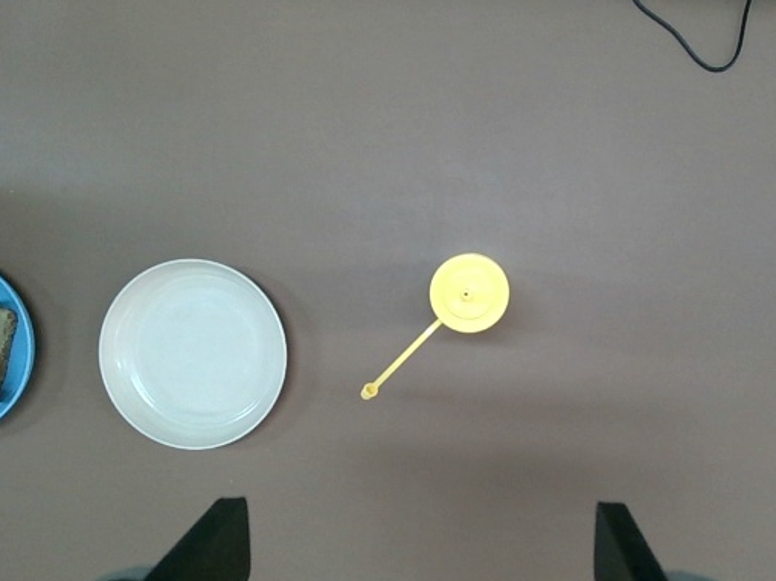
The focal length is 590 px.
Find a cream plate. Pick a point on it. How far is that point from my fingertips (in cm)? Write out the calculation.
Where the fingertips would meet: pixel (426, 516), depth: about 16.4 cm
Cream plate: pixel (192, 337), depth: about 62.6 cm
Ahead = object depth - fingertip depth = 62.6 - 16.4 = 46.2 cm
Right of the fingertips: about -28.0 cm
Down from the fingertips: about -2.1 cm
Total distance = sqrt(ahead^2 + right^2 + down^2) = sqrt(46.2^2 + (-28.0)^2 + (-2.1)^2) = 54.1 cm
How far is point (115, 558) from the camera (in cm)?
64.2
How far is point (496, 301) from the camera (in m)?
0.457
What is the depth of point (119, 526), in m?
0.641
